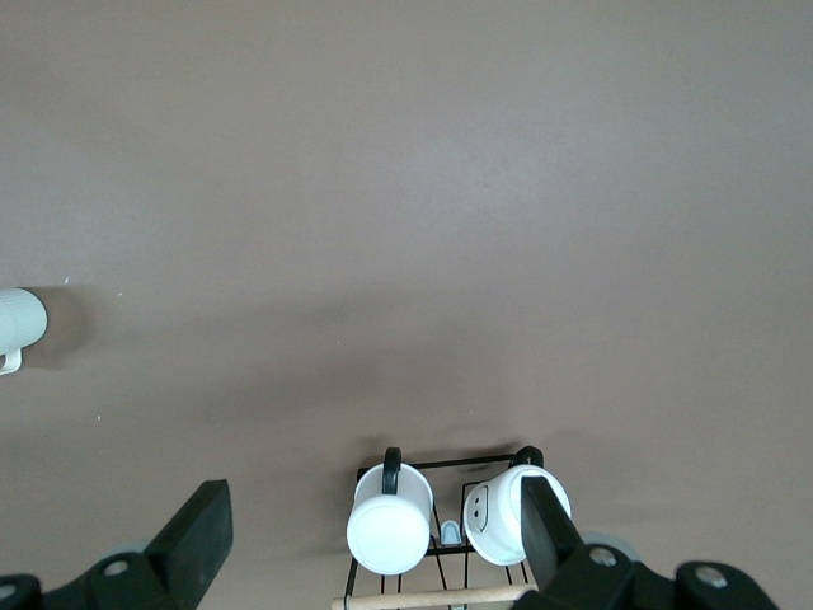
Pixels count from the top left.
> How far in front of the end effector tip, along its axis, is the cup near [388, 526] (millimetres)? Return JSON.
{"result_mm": 313}
